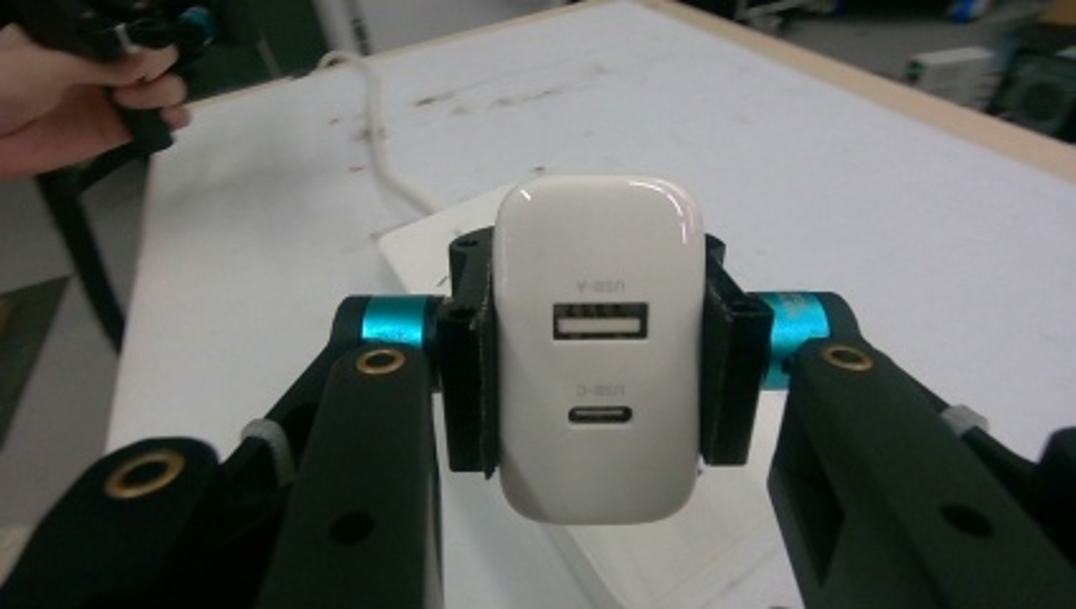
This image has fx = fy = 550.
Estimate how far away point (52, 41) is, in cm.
28.2
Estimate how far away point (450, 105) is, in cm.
46.9
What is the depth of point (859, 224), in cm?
29.8
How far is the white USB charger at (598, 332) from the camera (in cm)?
9.5
